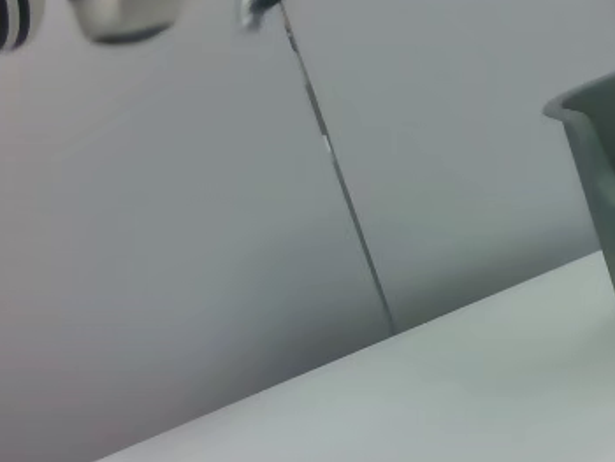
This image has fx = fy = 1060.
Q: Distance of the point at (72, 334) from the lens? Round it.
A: approximately 95cm
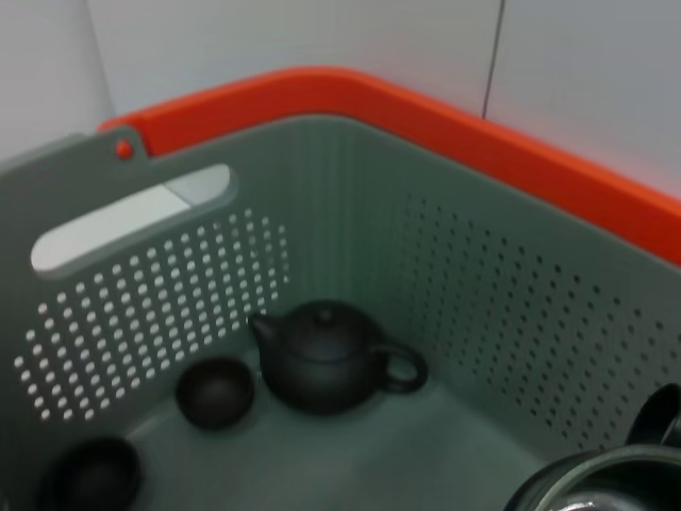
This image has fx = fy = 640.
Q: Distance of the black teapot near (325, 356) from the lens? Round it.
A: approximately 40cm
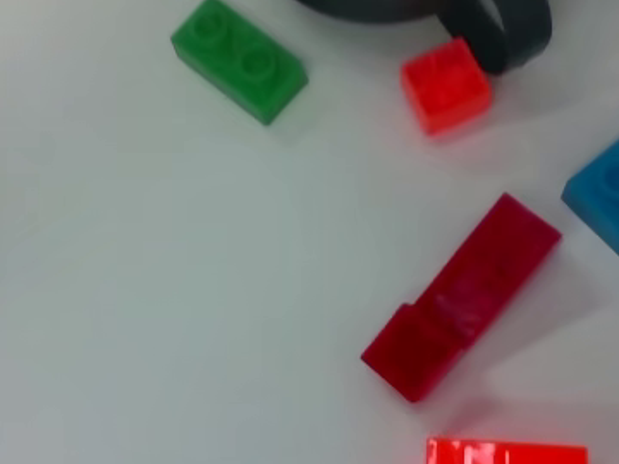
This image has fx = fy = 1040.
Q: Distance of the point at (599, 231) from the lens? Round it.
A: approximately 24cm
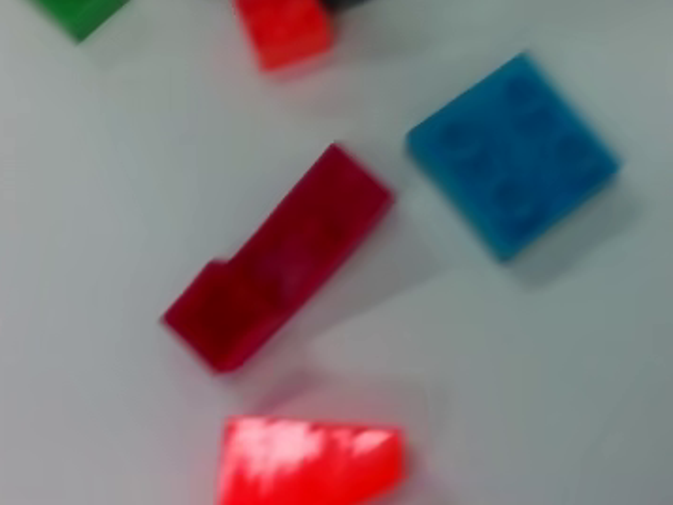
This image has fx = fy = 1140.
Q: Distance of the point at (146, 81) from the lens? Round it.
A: approximately 25cm
